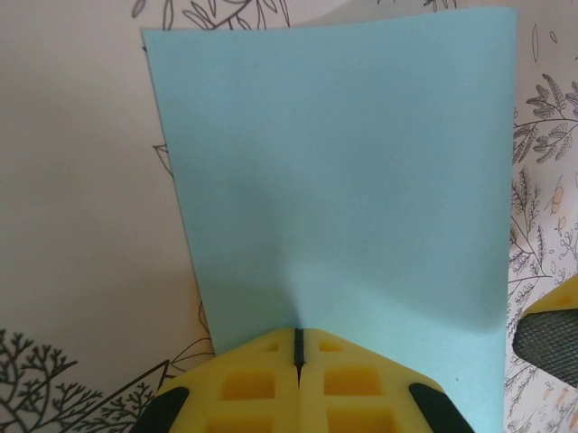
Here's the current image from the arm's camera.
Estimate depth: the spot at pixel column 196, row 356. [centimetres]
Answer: 8.0 centimetres
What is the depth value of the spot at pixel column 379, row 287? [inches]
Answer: 3.9 inches
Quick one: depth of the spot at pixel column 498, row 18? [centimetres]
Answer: 10.4 centimetres
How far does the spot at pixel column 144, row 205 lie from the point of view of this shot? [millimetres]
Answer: 66 millimetres
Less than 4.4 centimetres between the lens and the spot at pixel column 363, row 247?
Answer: nope
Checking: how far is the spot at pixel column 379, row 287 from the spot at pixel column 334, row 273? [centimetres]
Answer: 1.7 centimetres
